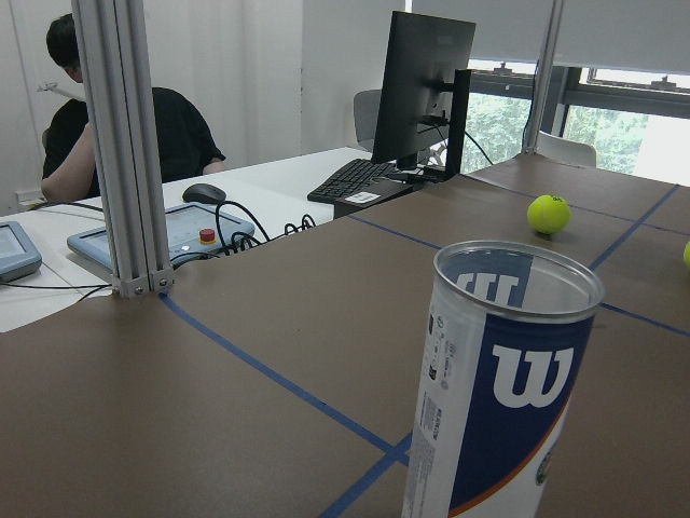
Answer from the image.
check: width of the ball located at <550, 210> < 0.2 m? Reply YES or NO. YES
